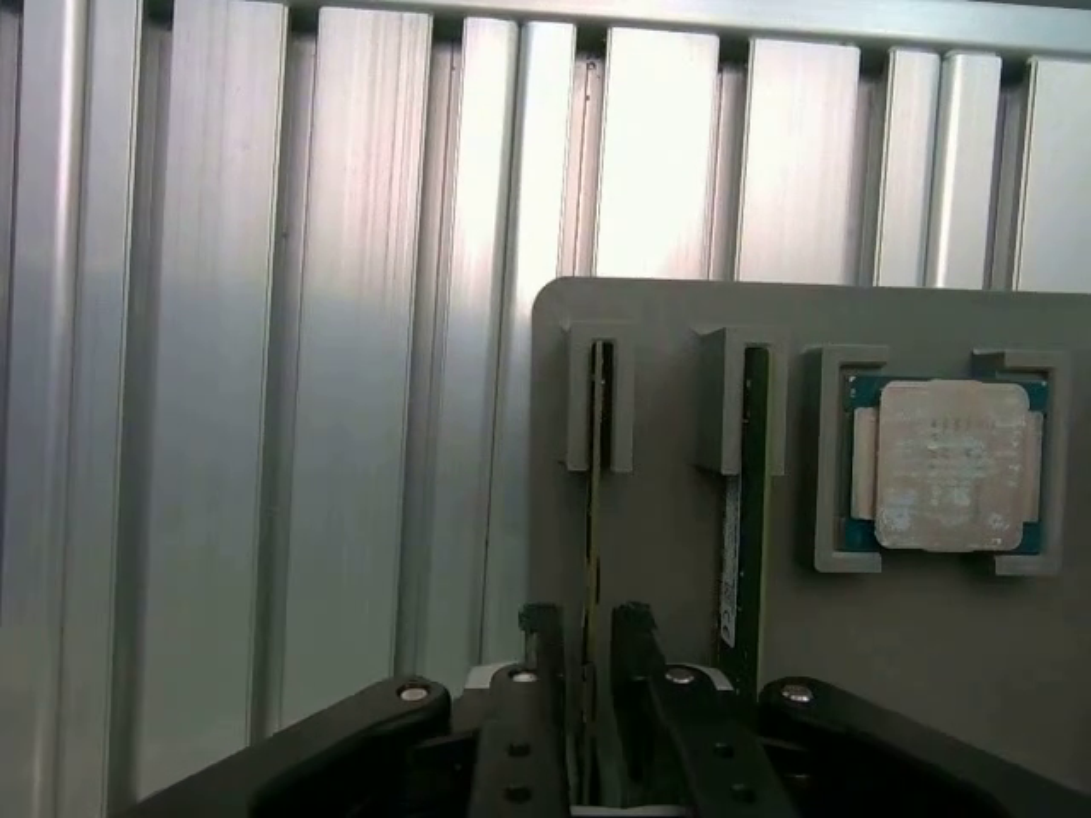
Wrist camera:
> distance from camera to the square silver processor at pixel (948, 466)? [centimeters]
16.8
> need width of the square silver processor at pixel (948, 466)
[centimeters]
3.9
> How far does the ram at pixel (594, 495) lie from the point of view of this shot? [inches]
6.1
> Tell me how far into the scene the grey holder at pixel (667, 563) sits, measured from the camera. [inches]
7.1
